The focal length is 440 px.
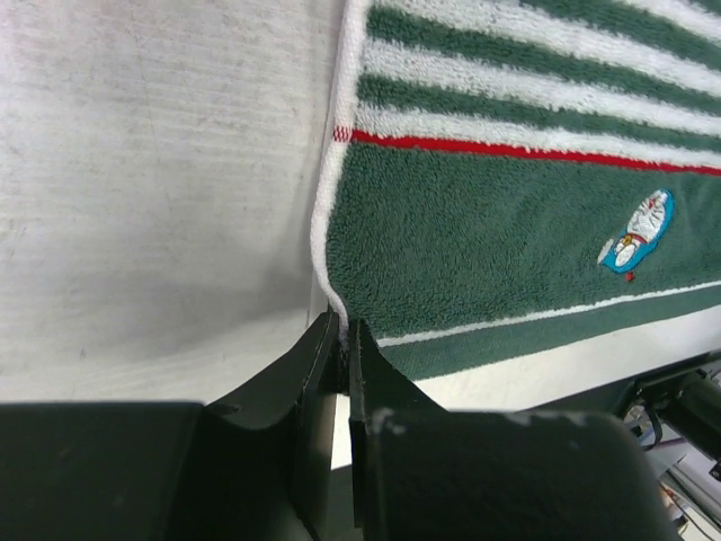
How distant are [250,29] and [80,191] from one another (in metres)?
0.058

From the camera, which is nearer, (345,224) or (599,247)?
(345,224)

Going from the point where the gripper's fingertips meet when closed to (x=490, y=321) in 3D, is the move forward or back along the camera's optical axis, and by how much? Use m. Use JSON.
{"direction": "forward", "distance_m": 0.060}

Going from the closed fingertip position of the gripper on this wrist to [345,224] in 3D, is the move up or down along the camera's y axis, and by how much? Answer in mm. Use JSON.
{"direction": "up", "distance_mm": 34}

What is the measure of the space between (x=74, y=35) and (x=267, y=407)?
3.44 inches

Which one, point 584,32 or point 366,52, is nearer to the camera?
point 366,52

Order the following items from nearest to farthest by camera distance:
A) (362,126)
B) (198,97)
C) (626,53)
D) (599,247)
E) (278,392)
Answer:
1. (278,392)
2. (198,97)
3. (362,126)
4. (626,53)
5. (599,247)

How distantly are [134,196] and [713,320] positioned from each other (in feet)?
1.573

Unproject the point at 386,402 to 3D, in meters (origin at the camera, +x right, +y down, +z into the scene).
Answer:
(0.005, 0.022, 0.077)

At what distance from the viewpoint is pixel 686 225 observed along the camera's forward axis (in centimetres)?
26.1

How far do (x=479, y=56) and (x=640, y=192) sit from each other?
5.31 inches

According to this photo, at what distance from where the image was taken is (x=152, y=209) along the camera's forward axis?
11.9 centimetres

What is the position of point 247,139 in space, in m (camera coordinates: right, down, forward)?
(-0.030, -0.037, 0.121)

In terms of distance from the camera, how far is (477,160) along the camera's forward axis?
159mm

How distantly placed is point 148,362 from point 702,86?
25.8 cm

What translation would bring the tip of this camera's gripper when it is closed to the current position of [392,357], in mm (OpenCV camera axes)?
(19, 17, 36)

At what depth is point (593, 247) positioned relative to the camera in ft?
0.738

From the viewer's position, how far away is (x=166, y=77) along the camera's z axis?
10.4cm

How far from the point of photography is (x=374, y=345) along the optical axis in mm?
113

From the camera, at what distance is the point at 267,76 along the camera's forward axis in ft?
0.376

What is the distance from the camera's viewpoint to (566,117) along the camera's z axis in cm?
16.9

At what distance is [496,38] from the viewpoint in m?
0.138

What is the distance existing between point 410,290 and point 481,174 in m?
0.051

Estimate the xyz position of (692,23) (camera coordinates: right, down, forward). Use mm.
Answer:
(133, -101, 175)

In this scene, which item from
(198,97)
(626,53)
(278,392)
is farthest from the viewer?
(626,53)

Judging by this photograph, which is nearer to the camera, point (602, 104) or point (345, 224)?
point (345, 224)

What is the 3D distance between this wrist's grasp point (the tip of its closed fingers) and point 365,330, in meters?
0.025
